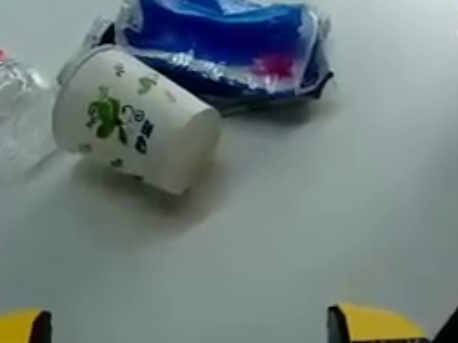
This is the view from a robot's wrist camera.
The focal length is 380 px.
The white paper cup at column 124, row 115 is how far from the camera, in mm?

Approx. 200 millimeters

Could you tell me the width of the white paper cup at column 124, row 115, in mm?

Approx. 57 millimeters

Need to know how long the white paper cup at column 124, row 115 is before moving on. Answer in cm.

Approx. 9.6 centimeters

